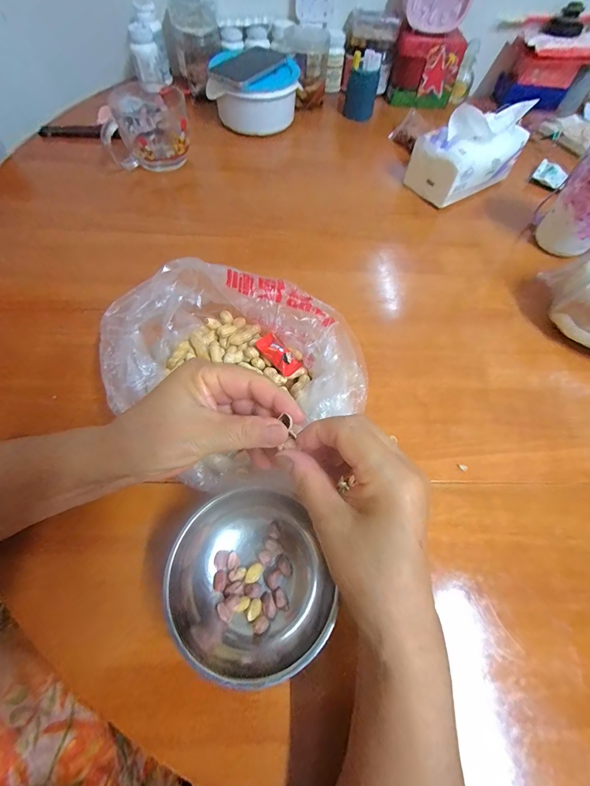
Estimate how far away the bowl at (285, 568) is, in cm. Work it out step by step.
Opposite edges: (250, 487), (250, 690)
Actual span ≈ 14.8 cm
Span in the image = 690 − 487 = 203 px
Focal length ≈ 330 px
Depth = focal length × actual span / span in the image = 330 × 14.8 / 203 = 24.1 cm
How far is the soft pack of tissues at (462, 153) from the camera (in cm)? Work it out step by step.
Opposite edges: (415, 194), (536, 99)
Actual span ≈ 23.6 cm
Span in the image = √((536 − 415)² + (194 − 99)²) = 154 px
Depth = focal length × actual span / span in the image = 330 × 23.6 / 154 = 50.6 cm
